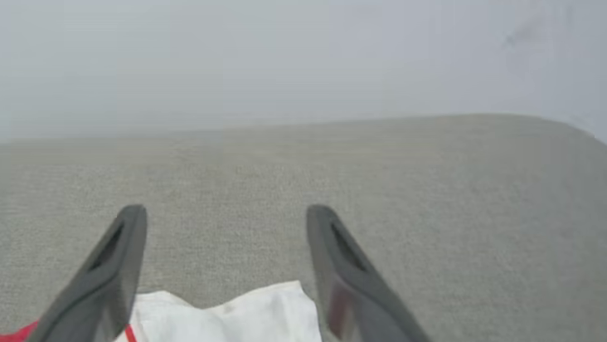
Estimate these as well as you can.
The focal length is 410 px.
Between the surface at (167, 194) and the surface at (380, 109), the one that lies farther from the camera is the surface at (380, 109).
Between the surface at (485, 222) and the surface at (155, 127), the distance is 472 millimeters.
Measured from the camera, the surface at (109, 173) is 346 millimeters away.
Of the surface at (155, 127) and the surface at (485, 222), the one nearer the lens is the surface at (485, 222).
